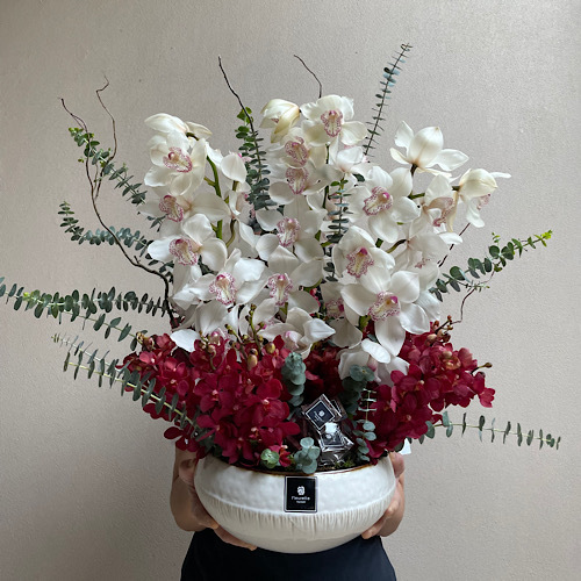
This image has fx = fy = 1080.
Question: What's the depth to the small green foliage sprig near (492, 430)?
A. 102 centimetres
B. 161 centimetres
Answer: B

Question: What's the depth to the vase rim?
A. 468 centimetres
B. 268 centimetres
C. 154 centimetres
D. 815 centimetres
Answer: C

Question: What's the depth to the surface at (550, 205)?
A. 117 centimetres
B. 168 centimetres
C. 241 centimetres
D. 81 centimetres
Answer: C

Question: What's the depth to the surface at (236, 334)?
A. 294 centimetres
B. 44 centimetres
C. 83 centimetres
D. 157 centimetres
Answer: D

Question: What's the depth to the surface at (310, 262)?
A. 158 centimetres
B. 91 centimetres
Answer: A

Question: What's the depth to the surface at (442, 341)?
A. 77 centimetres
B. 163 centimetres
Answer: B

